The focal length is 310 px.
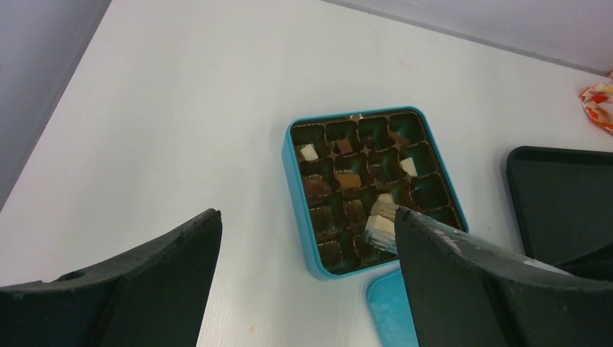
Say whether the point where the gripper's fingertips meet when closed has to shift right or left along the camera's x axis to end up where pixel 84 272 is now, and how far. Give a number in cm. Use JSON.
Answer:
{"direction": "left", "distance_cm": 5.4}

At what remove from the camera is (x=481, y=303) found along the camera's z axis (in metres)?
0.073

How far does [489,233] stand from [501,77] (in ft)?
0.921

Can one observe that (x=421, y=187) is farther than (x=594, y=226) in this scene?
No

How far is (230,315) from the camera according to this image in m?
0.329

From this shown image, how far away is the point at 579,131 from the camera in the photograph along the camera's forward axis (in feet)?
1.706

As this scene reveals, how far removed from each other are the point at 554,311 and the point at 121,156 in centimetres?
41.4

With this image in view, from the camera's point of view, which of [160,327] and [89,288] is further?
[160,327]

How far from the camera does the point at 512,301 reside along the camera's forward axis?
62 mm

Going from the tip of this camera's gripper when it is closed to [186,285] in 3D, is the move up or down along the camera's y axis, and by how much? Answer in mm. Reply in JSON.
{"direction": "down", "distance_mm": 19}

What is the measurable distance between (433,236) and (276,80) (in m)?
0.384

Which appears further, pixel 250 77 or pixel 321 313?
pixel 250 77

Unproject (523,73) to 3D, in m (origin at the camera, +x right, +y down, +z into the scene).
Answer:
(0.373, -0.178, 0.543)

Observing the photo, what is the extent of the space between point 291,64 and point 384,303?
0.345 meters

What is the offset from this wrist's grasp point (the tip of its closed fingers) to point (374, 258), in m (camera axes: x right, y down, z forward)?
(0.071, 0.074, 0.195)

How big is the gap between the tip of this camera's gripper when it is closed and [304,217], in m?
0.187

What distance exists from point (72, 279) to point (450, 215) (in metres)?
0.367

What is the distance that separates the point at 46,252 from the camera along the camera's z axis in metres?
0.318

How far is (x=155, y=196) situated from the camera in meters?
0.357

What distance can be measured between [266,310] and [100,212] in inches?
8.36

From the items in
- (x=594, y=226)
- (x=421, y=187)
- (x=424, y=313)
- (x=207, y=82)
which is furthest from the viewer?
(x=594, y=226)

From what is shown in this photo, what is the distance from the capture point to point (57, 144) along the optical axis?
35.8 cm

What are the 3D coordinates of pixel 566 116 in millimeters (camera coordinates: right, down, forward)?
(434, -99, 526)

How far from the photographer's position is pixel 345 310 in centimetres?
35.2

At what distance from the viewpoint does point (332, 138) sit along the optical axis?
389 millimetres

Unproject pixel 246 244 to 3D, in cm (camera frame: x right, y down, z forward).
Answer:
(-7.5, 8.0, 35.7)

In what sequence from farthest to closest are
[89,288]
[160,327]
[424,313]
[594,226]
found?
[594,226], [424,313], [160,327], [89,288]
